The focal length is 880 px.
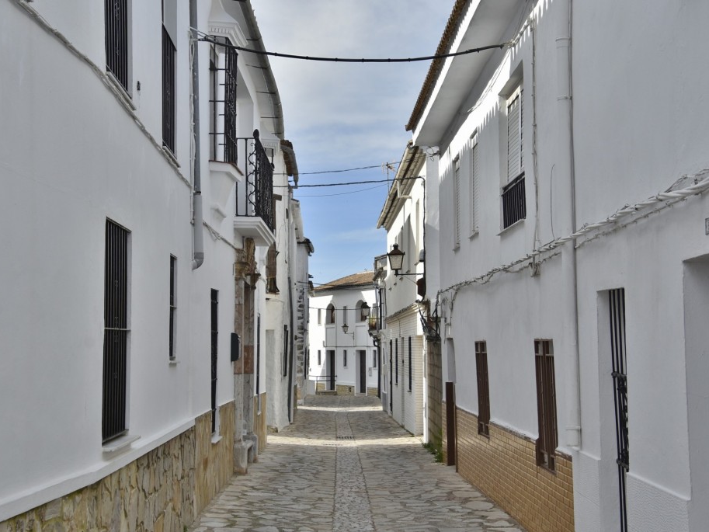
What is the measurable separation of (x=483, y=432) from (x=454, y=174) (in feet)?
14.0

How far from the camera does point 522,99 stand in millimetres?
9751

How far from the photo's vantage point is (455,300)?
1398cm

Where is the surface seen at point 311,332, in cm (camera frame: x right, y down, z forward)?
(-270, 410, 5493)

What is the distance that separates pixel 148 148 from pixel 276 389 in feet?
48.9

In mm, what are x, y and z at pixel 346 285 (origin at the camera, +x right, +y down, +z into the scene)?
(-455, 1137, 51748)

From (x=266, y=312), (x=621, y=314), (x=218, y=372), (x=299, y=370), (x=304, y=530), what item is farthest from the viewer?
(x=299, y=370)

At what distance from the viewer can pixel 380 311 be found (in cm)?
3460

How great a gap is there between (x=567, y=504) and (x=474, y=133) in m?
5.90

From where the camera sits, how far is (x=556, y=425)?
27.6 feet

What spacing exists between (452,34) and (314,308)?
45102 millimetres

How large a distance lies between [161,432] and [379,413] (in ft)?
76.3

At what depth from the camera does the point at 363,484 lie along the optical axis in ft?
43.9

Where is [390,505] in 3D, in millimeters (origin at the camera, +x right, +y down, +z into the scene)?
(466, 3061, 11276)

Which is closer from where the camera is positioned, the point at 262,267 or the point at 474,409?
the point at 474,409

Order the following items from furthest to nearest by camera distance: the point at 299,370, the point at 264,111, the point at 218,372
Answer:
the point at 299,370 → the point at 264,111 → the point at 218,372

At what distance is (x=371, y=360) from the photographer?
160 feet

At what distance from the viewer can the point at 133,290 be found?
6.92 m

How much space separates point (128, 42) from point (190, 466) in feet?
16.0

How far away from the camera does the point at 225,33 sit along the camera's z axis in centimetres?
1153

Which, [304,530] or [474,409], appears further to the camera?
[474,409]

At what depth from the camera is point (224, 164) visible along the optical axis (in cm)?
1120

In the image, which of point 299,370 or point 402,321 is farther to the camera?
point 299,370
